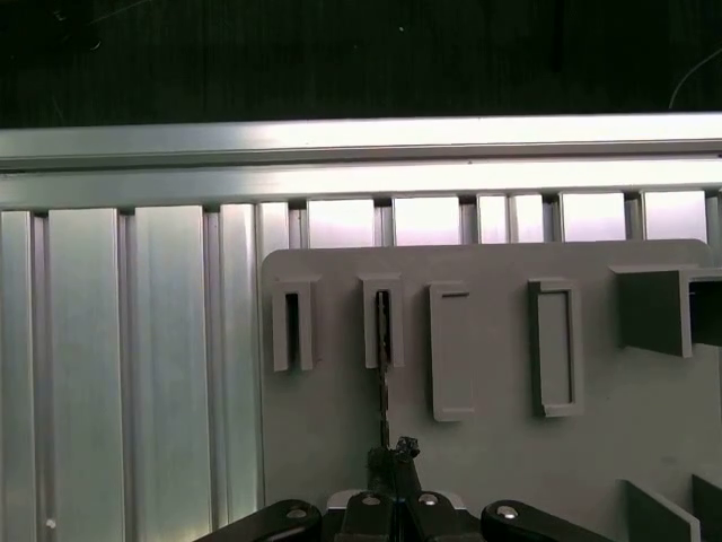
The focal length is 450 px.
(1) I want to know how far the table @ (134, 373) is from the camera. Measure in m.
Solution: It's roughly 0.204 m from the lens.
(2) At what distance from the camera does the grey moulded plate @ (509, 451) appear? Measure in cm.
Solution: About 20.1 cm.
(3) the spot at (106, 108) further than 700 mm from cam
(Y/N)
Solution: Y
